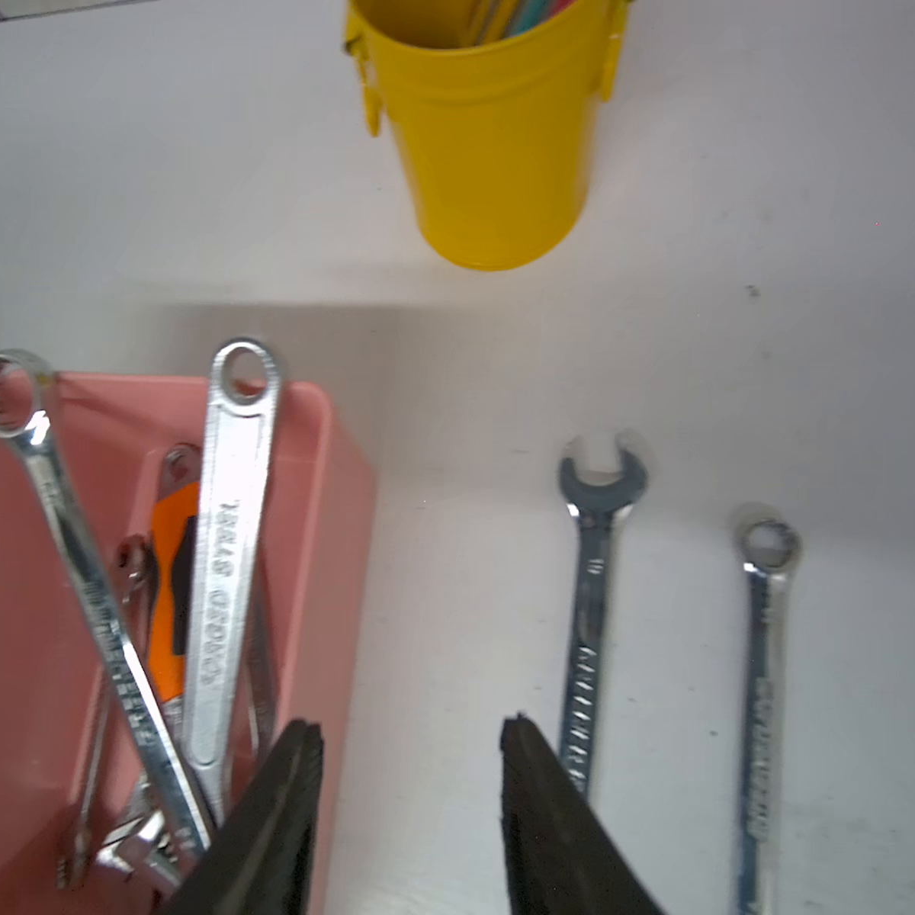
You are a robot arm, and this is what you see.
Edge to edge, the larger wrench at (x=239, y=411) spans 2.3 cm.
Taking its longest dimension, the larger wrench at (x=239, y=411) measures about 17.3 cm.
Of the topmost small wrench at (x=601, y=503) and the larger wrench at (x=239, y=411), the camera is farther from the topmost small wrench.
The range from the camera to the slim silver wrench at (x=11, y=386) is 21.3 cm.
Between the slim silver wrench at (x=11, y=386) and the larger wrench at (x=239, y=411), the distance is 11.1 cm.
